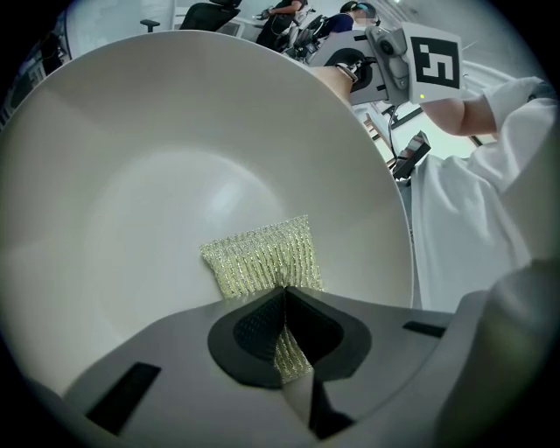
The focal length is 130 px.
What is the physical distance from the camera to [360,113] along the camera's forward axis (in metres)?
0.951

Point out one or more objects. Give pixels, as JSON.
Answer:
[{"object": "scrubber", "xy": [262, 255]}]
